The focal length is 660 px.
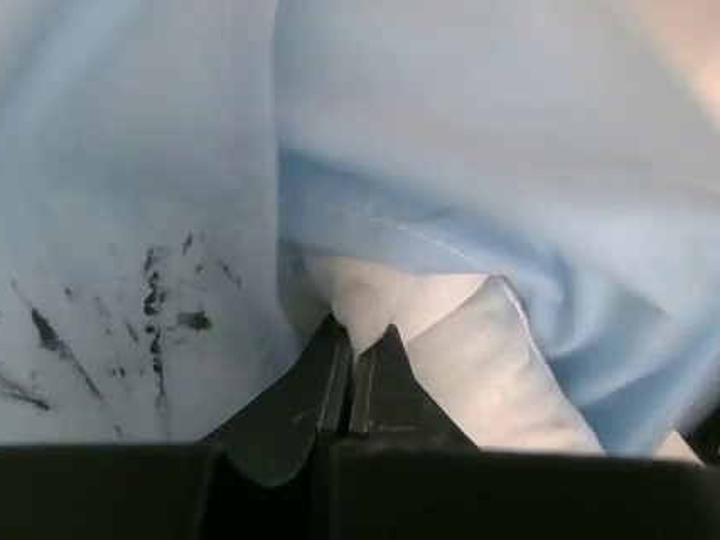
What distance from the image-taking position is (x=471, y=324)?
0.17m

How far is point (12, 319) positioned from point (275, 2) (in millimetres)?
110

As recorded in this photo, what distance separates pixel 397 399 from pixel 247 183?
10.0cm

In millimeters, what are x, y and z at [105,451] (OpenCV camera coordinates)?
(-13, 9, 35)

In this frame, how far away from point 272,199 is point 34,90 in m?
0.07

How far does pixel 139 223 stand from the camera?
7.11 inches

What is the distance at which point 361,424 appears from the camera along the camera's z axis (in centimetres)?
8.8

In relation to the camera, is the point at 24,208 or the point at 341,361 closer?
the point at 341,361

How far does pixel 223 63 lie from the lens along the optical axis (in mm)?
179

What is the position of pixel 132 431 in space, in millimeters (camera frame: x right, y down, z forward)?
(-64, 45, 188)

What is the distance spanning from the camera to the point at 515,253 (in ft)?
0.59

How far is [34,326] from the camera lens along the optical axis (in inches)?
7.04

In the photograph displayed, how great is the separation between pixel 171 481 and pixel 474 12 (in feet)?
0.65

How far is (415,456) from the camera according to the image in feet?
0.11

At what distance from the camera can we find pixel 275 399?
9.7 cm

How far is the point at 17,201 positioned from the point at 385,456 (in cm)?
16.9

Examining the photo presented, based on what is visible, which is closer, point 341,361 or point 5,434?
point 341,361

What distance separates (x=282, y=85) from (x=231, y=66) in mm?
14

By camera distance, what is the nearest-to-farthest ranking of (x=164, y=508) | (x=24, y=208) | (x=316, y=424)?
(x=164, y=508)
(x=316, y=424)
(x=24, y=208)

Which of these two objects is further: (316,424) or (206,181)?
(206,181)

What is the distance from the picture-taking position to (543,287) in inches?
7.24

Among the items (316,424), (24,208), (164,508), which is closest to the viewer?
(164,508)

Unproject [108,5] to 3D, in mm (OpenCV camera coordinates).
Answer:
(-65, -68, 171)
